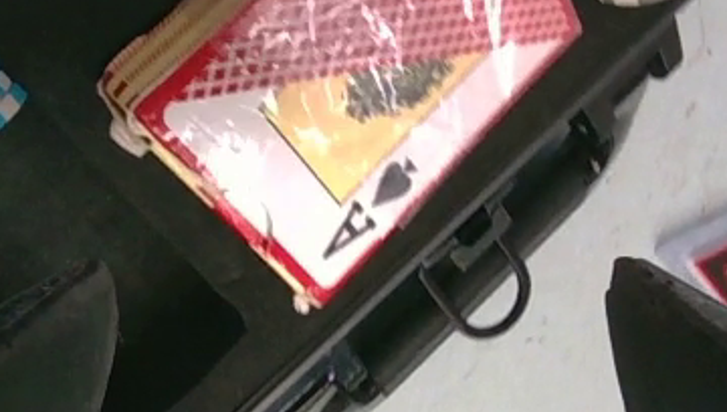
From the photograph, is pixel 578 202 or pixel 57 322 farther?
pixel 578 202

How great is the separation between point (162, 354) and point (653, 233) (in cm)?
19.5

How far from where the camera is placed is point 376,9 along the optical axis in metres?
0.177

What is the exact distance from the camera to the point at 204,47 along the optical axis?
162 mm

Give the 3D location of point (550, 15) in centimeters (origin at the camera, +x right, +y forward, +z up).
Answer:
(4.3, 19.8, 4.4)

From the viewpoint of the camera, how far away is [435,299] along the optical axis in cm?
25.5

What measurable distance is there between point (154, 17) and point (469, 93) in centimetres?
7.1

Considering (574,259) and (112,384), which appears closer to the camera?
(112,384)

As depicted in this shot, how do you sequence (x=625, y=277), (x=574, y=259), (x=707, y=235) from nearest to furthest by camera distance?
1. (x=625, y=277)
2. (x=574, y=259)
3. (x=707, y=235)

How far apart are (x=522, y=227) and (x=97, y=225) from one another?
13.1 cm

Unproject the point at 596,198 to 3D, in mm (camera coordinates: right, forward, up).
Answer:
(81, 301, 3)

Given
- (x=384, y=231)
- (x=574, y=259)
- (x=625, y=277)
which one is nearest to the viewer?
(x=625, y=277)

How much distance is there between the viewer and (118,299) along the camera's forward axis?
19.1 cm

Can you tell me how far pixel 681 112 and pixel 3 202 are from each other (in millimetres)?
232

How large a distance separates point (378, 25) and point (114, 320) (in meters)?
0.079

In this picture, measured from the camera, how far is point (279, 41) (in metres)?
0.170

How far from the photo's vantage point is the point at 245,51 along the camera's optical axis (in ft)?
0.546

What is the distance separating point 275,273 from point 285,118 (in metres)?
0.037

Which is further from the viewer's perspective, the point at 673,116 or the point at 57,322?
the point at 673,116

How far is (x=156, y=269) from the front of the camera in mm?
191

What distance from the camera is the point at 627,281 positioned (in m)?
0.141

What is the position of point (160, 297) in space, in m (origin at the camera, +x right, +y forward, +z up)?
(-0.045, 0.195, -0.020)

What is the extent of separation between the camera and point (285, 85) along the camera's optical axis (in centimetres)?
17.4
